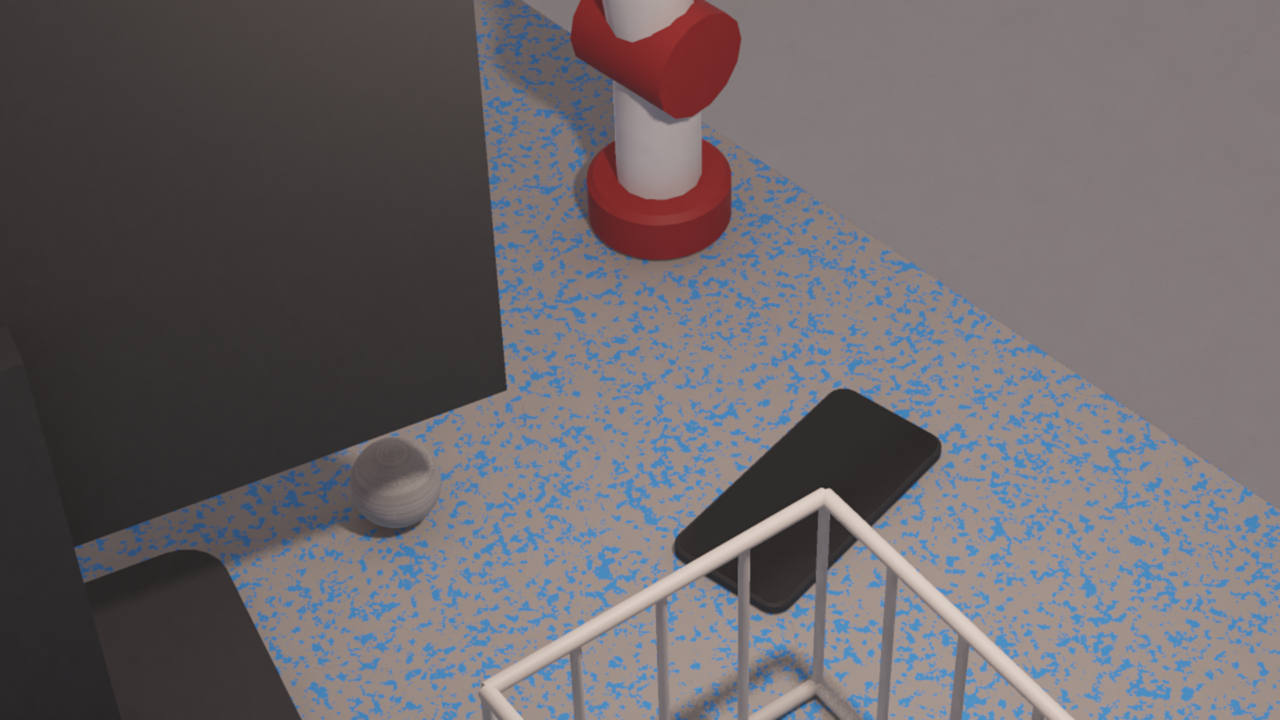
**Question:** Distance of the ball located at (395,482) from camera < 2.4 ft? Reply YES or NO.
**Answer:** NO

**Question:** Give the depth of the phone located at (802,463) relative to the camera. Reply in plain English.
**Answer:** About 4.6 ft from the camera.

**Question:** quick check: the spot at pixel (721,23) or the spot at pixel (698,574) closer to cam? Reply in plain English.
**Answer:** The spot at pixel (698,574).

